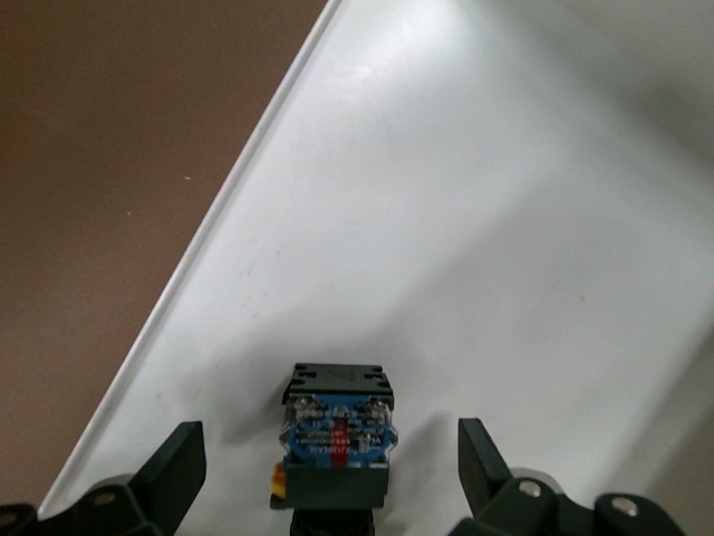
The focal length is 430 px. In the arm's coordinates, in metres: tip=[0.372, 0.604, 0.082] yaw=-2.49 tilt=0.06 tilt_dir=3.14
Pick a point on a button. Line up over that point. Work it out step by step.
Button: pixel (336, 439)
Going straight down, the gripper lands at: (331, 427)
Error right in the picture ≈ 0.001 m
Error up in the picture ≈ 0.010 m (measured in the arm's xy plane; from this camera angle, the point appears below the landing spot)
Picture right, in the arm's axes = (cos(yaw), sin(yaw)) = (cos(-2.49), sin(-2.49)) = (-0.795, -0.606)
Picture up, in the arm's axes = (-sin(yaw), cos(yaw)) = (0.606, -0.795)
Move = error right * picture right + error up * picture up = 0.001 * (-0.795, -0.606) + 0.010 * (0.606, -0.795) = (0.005, -0.009) m
New position = tip + move = (0.372, 0.604) + (0.005, -0.009) = (0.377, 0.595) m
Distance to move = sqrt(0.005^2 + (-0.009)^2) = 0.010 m
Lined up already (within 0.02 m)? 0.010 < 0.02, so yes
